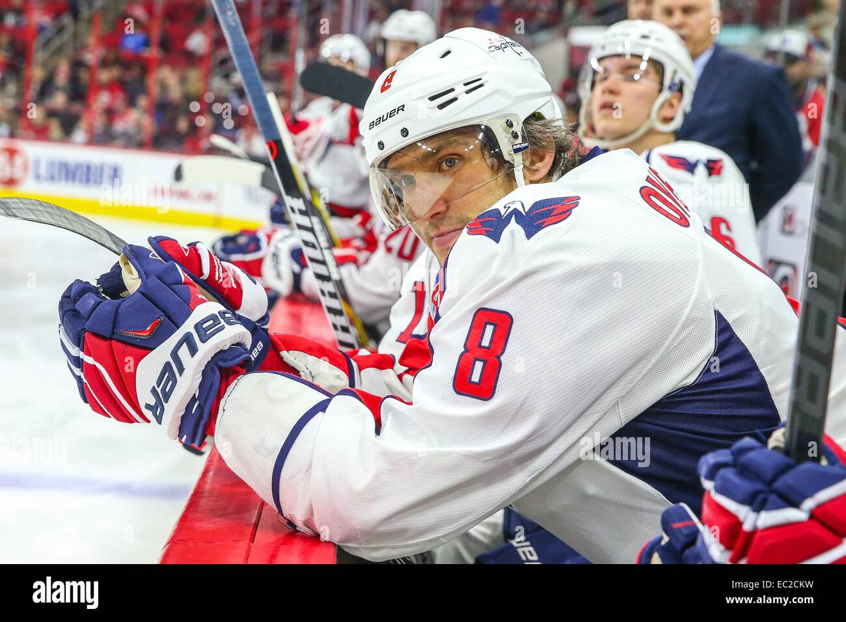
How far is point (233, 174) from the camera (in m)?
2.662
